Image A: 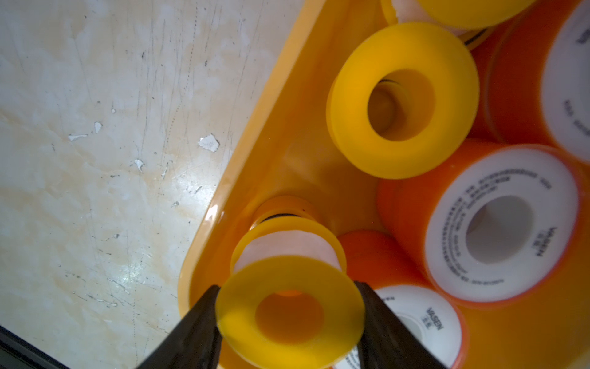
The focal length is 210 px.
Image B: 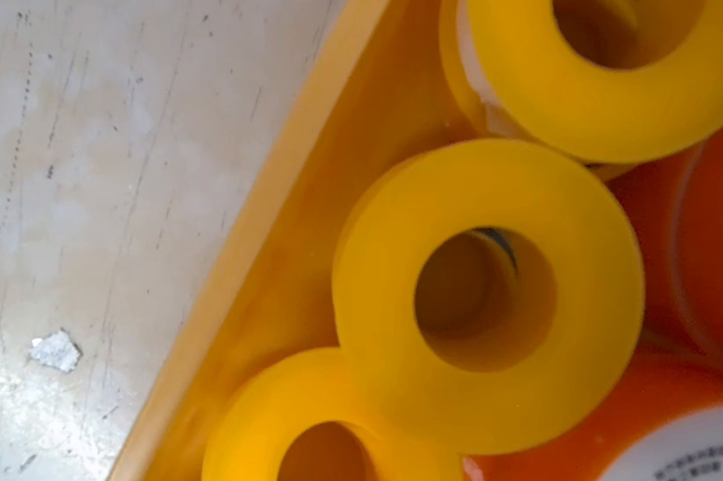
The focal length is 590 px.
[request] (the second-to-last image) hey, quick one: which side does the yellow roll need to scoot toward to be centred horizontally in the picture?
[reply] Left
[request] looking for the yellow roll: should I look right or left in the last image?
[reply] Right
